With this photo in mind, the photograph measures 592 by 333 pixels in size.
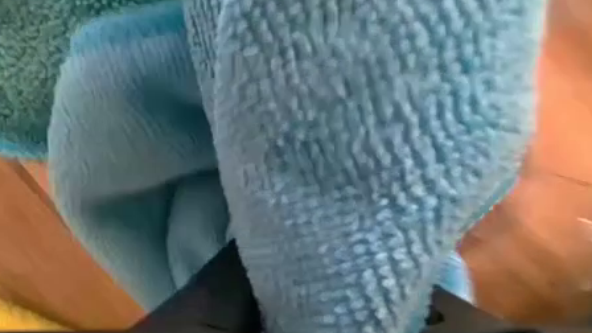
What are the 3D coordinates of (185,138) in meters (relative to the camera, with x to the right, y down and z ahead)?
(-0.028, -0.007, 0.107)

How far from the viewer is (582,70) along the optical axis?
17.2 cm

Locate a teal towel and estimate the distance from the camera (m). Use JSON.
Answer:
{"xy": [369, 156], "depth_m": 0.061}

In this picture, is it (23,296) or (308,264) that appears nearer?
(308,264)

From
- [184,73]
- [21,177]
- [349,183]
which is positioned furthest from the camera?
[21,177]

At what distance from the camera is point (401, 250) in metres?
0.06

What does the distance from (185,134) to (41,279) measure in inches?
4.69

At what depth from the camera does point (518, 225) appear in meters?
0.18

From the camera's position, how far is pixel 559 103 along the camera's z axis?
17.4 cm

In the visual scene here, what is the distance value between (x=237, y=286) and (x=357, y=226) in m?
0.02

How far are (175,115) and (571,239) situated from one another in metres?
0.16

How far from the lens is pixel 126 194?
11.1cm

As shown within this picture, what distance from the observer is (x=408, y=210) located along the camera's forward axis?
62mm

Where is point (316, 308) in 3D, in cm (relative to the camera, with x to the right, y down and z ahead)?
(0.3, 2.1, 6.5)

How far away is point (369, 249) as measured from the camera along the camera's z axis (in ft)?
0.21

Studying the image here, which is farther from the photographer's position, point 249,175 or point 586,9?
point 586,9

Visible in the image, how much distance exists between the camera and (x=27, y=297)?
17.4cm
